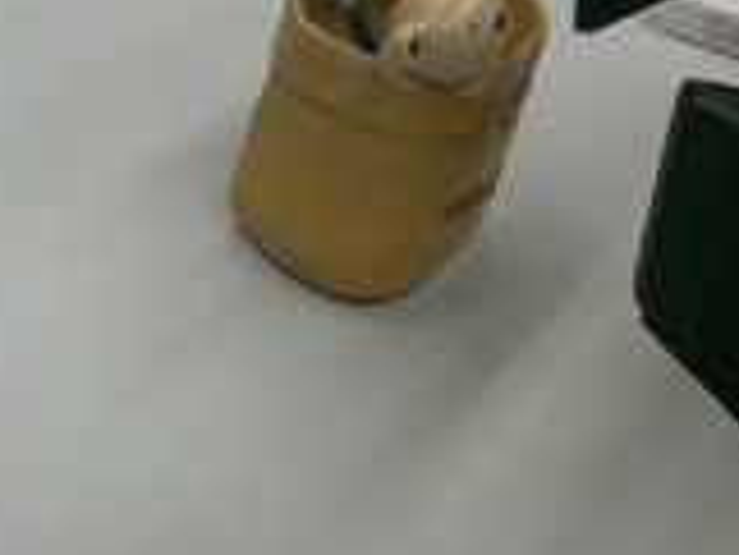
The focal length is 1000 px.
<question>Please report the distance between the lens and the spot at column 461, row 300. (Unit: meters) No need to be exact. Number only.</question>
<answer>0.31</answer>
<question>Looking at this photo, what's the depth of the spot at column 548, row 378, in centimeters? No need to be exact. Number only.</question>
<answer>30</answer>
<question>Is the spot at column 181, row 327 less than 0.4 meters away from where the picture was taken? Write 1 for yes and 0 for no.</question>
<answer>1</answer>
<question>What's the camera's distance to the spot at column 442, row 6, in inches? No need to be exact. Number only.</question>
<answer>9</answer>
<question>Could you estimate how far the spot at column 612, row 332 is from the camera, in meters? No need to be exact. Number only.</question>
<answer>0.32</answer>
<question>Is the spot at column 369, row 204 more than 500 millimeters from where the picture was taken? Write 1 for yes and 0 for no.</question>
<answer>0</answer>
